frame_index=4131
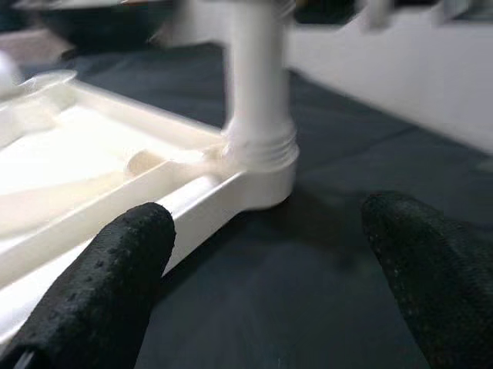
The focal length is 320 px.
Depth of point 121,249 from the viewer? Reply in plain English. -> Depth: 0.070 m.
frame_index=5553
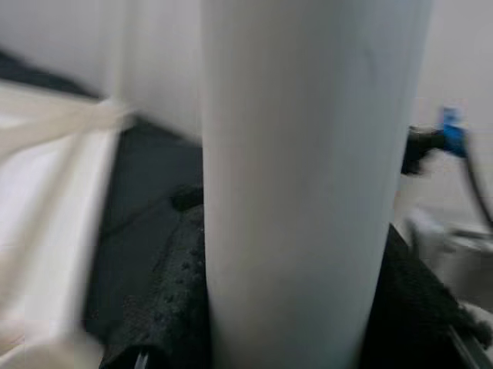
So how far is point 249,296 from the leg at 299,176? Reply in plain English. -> About 0.024 m apart.
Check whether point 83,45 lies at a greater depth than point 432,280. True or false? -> True
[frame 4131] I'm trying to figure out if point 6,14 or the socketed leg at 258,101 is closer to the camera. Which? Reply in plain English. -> The socketed leg at 258,101 sits closer.
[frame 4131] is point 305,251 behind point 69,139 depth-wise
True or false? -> False
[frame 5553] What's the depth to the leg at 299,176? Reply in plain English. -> 0.059 m, roughly.
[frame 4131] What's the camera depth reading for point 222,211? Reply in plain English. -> 0.230 m or so.
